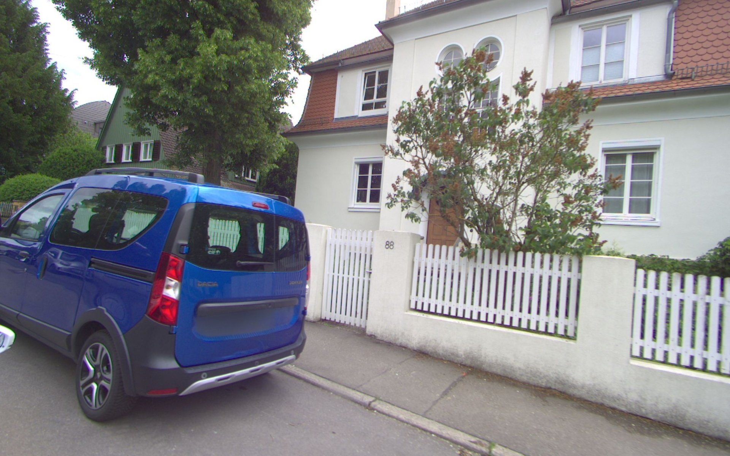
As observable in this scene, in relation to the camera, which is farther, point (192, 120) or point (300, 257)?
point (192, 120)

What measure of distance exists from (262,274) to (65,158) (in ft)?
73.2

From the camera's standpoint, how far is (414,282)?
5571mm

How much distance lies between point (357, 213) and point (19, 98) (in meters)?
19.9

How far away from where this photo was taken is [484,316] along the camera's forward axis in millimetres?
5018

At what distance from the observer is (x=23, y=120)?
1955cm

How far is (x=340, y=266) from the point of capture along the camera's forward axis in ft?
20.6

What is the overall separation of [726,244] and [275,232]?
908 centimetres

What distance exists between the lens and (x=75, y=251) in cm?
298

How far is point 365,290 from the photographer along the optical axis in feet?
19.7

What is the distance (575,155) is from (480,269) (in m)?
1.76

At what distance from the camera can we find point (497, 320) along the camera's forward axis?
5333mm

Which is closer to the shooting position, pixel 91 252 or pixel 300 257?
pixel 91 252

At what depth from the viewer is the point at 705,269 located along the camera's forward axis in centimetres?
818

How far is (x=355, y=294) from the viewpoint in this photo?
610cm

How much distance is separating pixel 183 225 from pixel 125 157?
76.3 ft

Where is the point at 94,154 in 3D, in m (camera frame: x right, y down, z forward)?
(-15.05, -4.47, 20.79)

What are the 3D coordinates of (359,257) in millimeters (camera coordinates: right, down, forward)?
(-108, 306, 6072)

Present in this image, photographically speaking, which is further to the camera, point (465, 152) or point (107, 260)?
point (465, 152)

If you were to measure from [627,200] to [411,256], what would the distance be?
23.2 feet

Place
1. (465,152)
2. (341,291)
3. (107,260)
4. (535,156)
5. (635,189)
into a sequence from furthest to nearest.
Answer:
(635,189), (341,291), (535,156), (465,152), (107,260)

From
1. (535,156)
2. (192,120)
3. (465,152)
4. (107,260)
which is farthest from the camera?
(192,120)

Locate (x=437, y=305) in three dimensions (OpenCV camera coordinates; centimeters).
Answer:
(102, 93, 538)
